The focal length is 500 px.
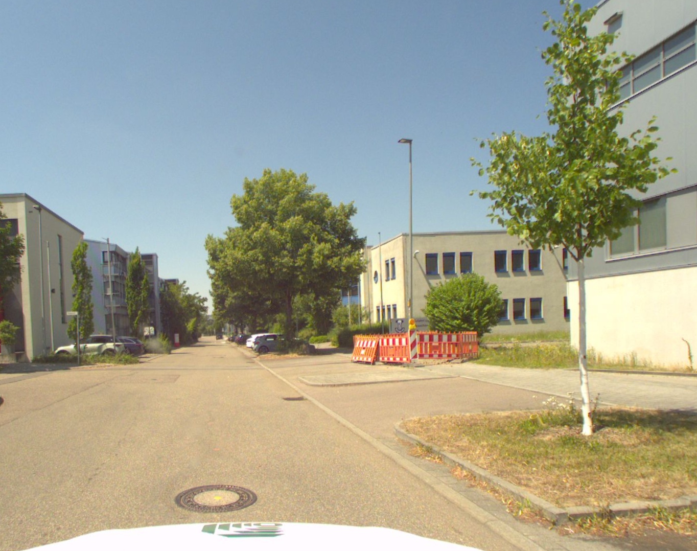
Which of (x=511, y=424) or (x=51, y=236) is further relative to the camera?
(x=51, y=236)

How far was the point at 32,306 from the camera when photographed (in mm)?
25660

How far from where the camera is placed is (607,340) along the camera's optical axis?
68.7 ft

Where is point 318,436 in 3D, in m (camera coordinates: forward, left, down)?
(7.30, 0.49, 2.37)

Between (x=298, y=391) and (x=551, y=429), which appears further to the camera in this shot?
(x=298, y=391)

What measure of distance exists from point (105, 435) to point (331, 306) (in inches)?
1343

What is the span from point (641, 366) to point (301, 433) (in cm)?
1520

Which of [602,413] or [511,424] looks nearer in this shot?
[511,424]

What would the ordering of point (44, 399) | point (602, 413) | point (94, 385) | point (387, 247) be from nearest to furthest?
point (602, 413) < point (44, 399) < point (94, 385) < point (387, 247)

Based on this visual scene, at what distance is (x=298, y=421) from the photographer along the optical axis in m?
8.55

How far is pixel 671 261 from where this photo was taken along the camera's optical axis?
18636mm

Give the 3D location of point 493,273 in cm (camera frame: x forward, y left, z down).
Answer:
(3853, -966, 4)

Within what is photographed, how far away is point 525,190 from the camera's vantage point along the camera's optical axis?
7.00 metres

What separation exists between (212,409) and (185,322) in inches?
2436

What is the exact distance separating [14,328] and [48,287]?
5.08m

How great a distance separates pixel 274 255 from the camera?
28.5 metres

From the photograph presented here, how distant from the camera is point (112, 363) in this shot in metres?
24.3

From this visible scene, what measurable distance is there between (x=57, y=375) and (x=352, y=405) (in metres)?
15.0

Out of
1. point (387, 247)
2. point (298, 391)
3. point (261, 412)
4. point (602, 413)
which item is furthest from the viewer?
point (387, 247)

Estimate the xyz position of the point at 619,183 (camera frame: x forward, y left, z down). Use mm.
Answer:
(6703, -2956, -979)

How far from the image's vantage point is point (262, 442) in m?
6.82

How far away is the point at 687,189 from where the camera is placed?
18.3m

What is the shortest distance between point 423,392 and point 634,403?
3998 millimetres
